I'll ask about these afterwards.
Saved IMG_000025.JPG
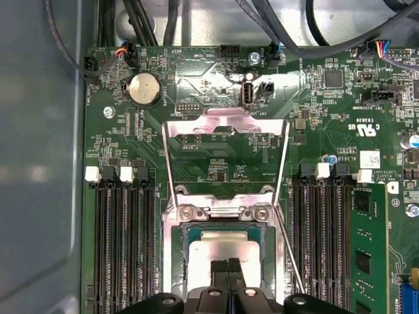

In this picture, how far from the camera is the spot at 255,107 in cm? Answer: 18.2 cm
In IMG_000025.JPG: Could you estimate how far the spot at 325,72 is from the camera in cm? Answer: 18.2 cm
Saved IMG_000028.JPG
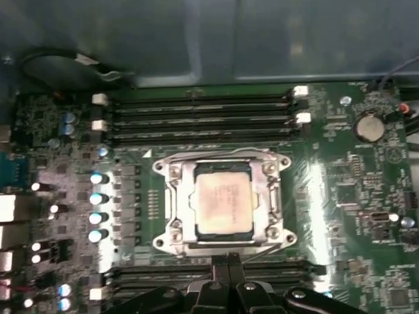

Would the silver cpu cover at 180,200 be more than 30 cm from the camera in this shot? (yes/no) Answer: No
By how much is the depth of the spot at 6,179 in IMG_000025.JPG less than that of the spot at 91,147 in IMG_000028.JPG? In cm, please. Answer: 9.8 cm
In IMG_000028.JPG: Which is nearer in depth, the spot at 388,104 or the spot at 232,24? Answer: The spot at 232,24
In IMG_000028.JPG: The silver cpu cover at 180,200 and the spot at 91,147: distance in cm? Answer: 8.0 cm
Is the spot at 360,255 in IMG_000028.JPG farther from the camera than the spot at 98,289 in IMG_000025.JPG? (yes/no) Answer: Yes
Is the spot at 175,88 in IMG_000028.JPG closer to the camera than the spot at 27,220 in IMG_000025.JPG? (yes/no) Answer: No
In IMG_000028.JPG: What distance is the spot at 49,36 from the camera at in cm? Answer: 15.6 cm
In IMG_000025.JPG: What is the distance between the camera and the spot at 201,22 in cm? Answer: 20.0 cm
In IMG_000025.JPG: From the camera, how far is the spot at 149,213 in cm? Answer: 17.6 cm
